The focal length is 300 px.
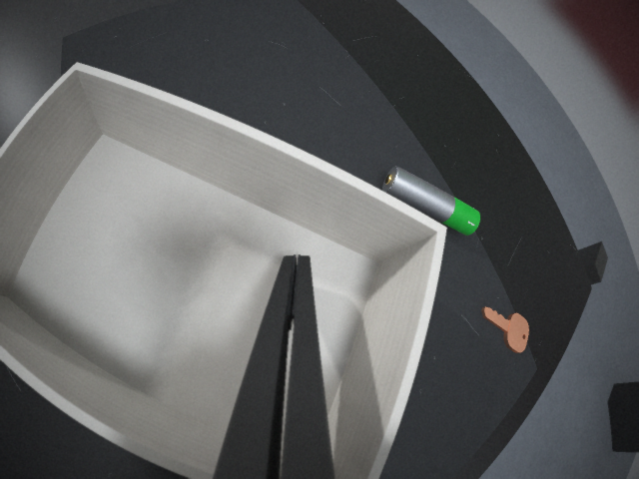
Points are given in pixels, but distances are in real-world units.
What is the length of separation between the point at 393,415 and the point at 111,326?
0.119 meters

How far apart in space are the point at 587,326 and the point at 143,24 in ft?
8.721

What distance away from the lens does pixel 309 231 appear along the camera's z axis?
0.147 m

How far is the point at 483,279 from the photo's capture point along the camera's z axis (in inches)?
7.02

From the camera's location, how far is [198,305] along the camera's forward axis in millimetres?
120

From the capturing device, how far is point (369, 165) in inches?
6.95

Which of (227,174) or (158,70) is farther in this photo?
(158,70)

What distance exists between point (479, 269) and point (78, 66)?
254 millimetres

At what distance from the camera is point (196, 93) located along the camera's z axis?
0.512 ft

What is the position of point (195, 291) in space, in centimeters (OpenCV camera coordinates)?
(-5.5, 2.3, 12.1)

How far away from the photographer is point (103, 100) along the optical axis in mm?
99

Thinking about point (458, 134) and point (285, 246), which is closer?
point (285, 246)

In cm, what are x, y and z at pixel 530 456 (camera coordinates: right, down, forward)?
(118.4, 121.7, 103.3)

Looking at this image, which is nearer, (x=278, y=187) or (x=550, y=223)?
(x=278, y=187)

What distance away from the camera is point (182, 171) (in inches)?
5.35

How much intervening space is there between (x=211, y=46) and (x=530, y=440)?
77.69 inches

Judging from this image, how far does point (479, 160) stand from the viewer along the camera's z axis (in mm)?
219
